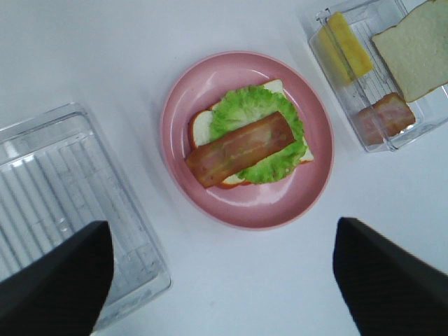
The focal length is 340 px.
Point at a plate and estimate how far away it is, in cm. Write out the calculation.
Pixel: (271, 204)
Edge pixels: (197, 63), (296, 216)
Size in pixels = sqrt((296 - 197)^2 + (216 - 63)^2) = 182 px
Actual size ≈ 20.6 cm
Distance = focal length * actual size / size in pixels = 340 * 20.6 / 182 = 38.5 cm
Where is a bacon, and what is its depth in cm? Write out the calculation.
Pixel: (217, 160)
Edge pixels: (193, 173), (287, 123)
Size in pixels = sqrt((287 - 193)^2 + (173 - 123)^2) = 106 px
Actual size ≈ 12.2 cm
Distance = focal length * actual size / size in pixels = 340 * 12.2 / 106 = 39.1 cm
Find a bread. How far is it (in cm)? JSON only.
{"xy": [413, 48], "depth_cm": 45.5}
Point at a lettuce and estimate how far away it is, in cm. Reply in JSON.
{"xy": [245, 105], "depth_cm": 39.6}
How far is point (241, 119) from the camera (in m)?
0.39
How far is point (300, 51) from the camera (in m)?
0.47
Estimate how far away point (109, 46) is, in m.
0.39
